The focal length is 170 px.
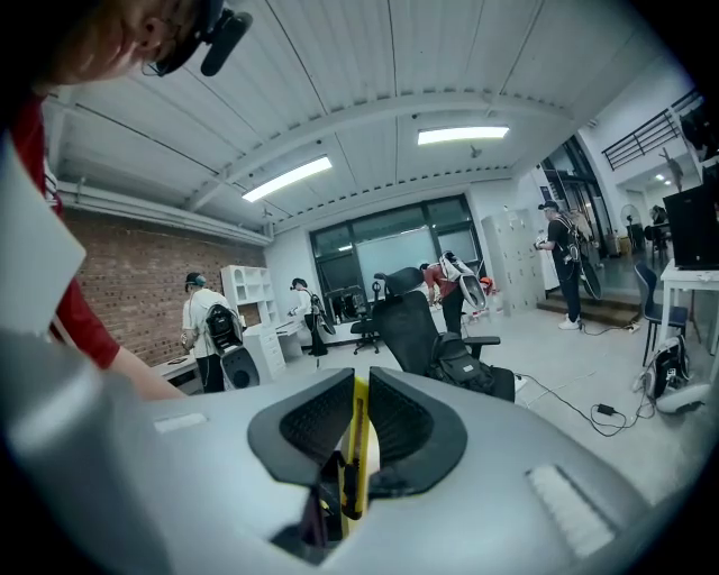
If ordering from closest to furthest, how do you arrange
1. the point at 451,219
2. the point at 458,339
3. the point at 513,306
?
1. the point at 458,339
2. the point at 513,306
3. the point at 451,219

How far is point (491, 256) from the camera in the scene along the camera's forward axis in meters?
2.665

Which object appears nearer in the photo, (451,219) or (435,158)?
(435,158)

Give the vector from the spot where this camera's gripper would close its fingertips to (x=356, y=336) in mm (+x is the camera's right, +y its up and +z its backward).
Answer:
(-111, -920, -2975)

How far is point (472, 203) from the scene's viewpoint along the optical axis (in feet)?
9.247

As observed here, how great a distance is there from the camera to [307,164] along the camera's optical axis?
59.77 inches

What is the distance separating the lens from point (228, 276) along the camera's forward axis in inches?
89.93

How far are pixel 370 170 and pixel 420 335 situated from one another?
2536 mm

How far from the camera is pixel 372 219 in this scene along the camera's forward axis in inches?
135.23

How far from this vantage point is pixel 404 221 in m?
3.326

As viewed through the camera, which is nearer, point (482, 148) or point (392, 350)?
point (392, 350)

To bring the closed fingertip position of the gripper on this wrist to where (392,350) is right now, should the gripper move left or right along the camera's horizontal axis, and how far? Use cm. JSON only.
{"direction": "right", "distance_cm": 14.8}

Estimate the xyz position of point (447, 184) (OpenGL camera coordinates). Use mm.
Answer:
(1600, 1888, -2735)

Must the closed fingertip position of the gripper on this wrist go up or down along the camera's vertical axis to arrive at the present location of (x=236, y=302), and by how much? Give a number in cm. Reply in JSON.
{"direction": "down", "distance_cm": 23.3}

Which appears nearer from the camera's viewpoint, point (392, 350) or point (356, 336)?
point (392, 350)

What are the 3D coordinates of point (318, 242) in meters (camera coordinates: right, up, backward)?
(-0.994, 0.949, -3.649)

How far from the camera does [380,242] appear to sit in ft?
11.184

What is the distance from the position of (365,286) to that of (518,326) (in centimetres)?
278.4

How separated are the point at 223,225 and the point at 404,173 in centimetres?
308.4

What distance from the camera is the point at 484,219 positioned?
2571 millimetres

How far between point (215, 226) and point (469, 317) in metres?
4.348

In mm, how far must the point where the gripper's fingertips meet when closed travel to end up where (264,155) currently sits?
2145

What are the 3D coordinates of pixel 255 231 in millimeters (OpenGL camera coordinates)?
(-2350, 1151, -3255)

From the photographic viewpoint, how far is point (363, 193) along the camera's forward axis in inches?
118.22

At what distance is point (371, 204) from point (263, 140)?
210.6 centimetres

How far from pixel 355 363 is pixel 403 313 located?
1.732 meters

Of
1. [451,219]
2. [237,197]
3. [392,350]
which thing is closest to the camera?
[392,350]
